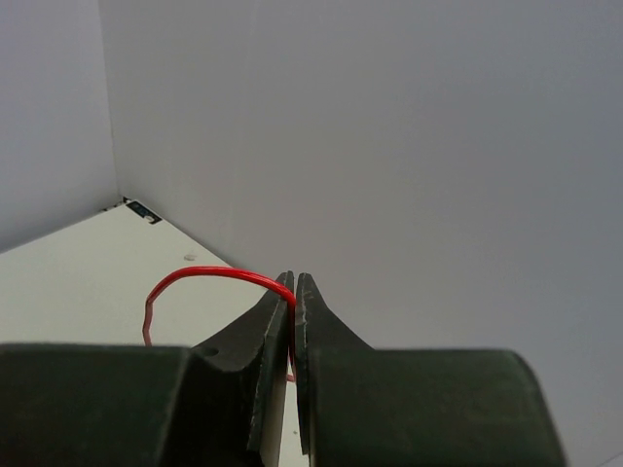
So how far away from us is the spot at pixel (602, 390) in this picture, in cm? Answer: 56.4 cm
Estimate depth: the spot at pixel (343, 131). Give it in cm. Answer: 62.3 cm
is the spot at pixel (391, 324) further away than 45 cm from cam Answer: yes
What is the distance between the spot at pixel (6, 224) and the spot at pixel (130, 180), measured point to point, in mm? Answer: 292 mm
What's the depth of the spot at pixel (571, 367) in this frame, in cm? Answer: 57.5 cm
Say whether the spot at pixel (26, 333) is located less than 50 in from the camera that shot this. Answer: yes
